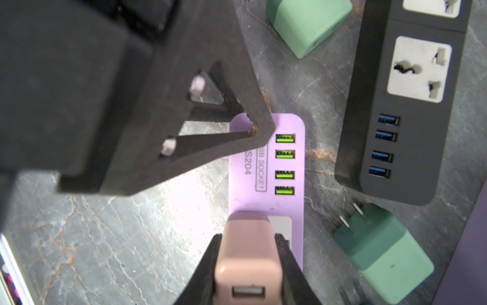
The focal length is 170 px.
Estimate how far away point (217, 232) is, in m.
0.142
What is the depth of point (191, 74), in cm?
4.8
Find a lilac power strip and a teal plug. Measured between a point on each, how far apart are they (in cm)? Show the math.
Lilac power strip: at (266, 172), depth ≈ 10.8 cm
Teal plug: at (379, 246), depth ≈ 11.1 cm
Offset across the image ≈ 8.7 cm
Depth offset = 11.1 - 10.8 = 0.3 cm
Total distance = sqrt(offset across the image^2 + depth offset^2) = sqrt(8.7^2 + 0.3^2) = 8.7 cm
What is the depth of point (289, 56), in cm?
14.0
